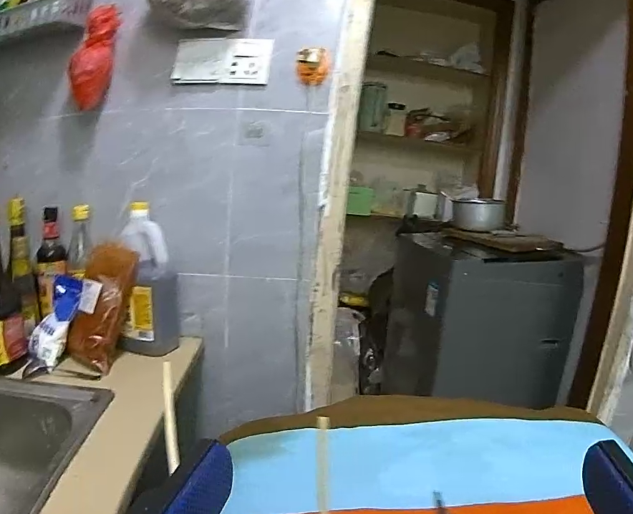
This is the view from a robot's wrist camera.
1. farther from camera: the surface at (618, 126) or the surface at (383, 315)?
surface at (383, 315)
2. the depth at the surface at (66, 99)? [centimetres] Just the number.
72.0
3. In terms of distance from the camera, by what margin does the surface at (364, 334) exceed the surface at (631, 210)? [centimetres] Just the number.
101.8
